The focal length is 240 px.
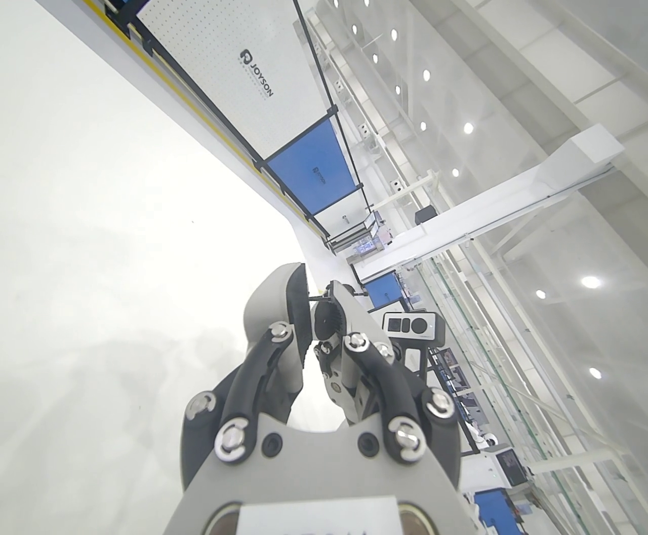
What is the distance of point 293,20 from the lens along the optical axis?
1.619m

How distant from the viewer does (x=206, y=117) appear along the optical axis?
77.40 inches

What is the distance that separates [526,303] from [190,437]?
534.9 centimetres

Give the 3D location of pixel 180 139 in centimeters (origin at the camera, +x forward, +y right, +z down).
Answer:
(38.1, -23.2, -24.0)

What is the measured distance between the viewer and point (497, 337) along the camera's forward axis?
4.465 meters

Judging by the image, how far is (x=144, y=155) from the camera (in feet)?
0.959

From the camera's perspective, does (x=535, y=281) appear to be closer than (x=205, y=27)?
No

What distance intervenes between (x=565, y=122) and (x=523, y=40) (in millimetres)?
1006

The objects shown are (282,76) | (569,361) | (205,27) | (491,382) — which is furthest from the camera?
(491,382)

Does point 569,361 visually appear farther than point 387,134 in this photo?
No

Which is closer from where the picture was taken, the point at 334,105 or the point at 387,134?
the point at 334,105

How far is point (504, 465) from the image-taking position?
2464 mm

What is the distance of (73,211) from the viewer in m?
0.190

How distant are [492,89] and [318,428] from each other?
439.9 centimetres

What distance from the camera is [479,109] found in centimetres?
315.0

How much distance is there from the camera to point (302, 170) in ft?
9.596

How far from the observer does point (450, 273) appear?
478.7 centimetres

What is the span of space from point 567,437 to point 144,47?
7.135 meters

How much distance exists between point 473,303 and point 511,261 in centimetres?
110.2

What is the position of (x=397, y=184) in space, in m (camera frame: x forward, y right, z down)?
(4.777, 1.634, -2.050)

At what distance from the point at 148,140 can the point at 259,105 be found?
2.256 metres

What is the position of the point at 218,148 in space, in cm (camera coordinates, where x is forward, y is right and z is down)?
(197.8, -87.4, -116.0)

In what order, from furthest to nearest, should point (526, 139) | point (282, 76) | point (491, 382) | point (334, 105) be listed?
point (491, 382), point (526, 139), point (334, 105), point (282, 76)
